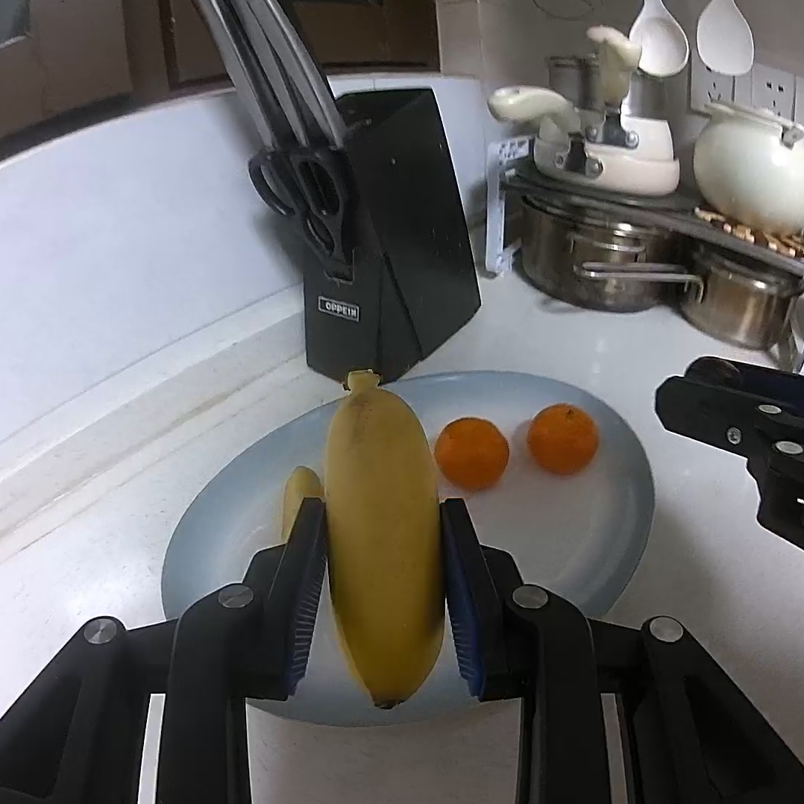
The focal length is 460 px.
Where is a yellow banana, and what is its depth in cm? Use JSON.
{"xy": [380, 472], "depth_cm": 11.6}
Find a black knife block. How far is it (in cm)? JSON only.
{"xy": [409, 290], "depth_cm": 35.0}
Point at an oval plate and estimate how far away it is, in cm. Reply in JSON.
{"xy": [575, 535], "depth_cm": 24.7}
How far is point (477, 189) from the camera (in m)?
0.543
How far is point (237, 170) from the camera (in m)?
0.320
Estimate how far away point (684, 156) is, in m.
0.449
